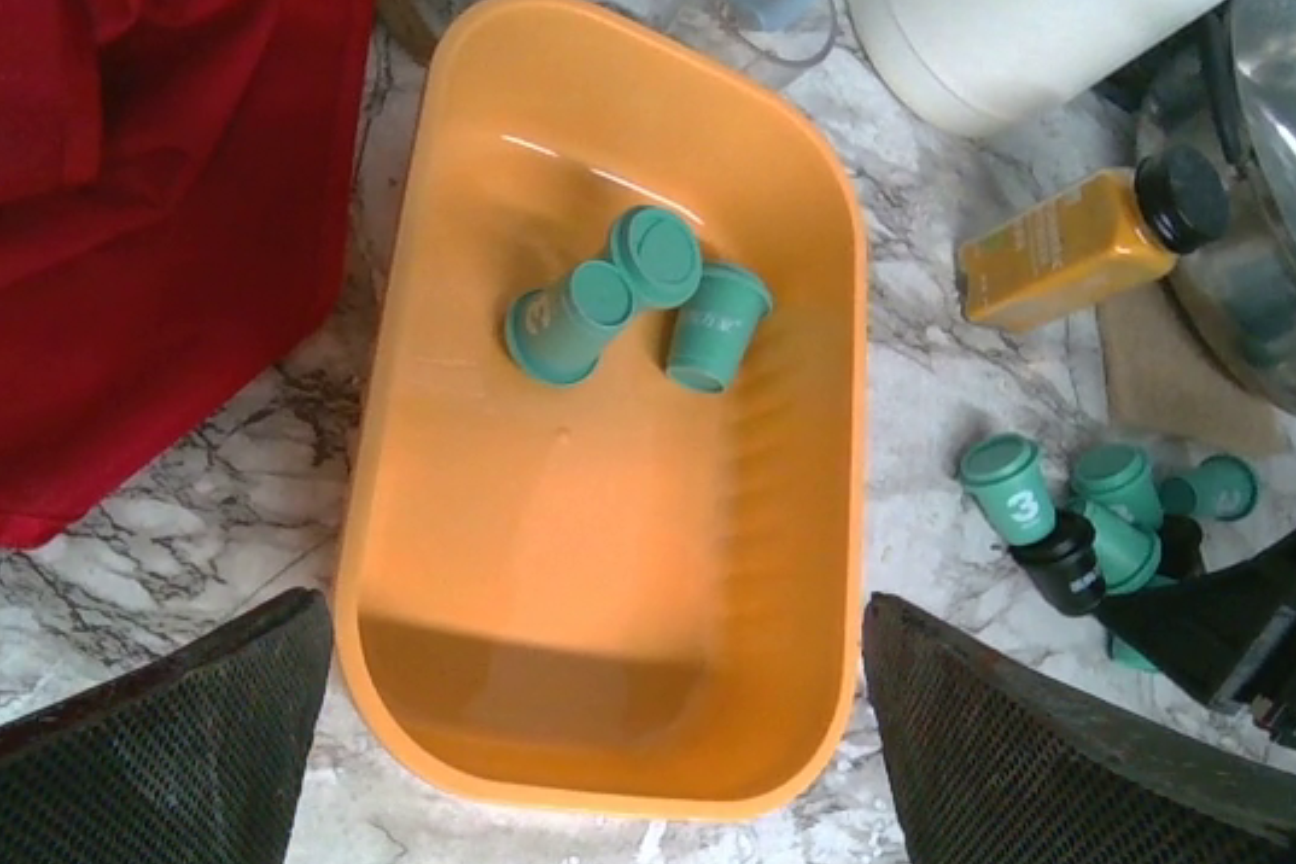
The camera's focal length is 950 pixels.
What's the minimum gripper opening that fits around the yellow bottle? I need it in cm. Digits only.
5.0
